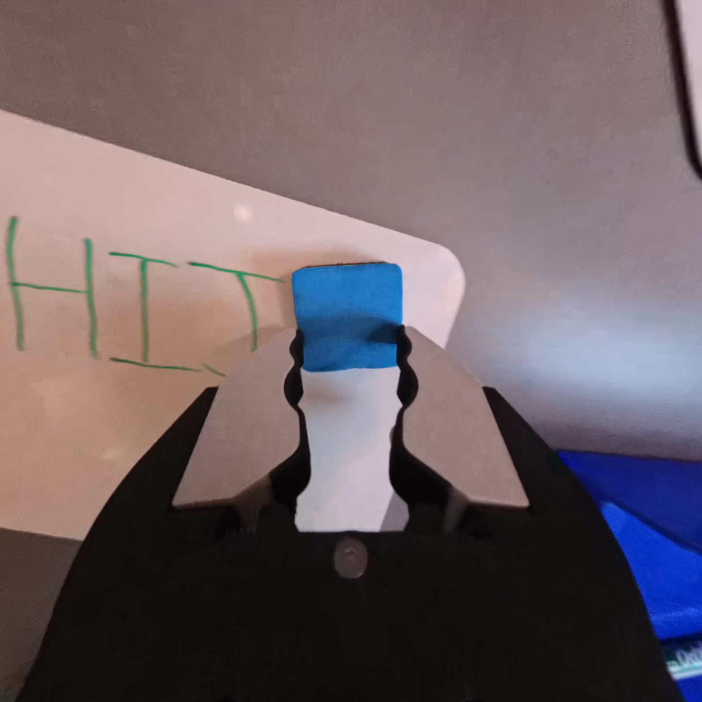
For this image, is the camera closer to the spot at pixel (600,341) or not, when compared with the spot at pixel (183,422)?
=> no
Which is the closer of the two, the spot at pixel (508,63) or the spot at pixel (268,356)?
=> spot at pixel (268,356)
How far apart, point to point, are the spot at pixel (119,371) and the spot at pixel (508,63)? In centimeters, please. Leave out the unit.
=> 24.5
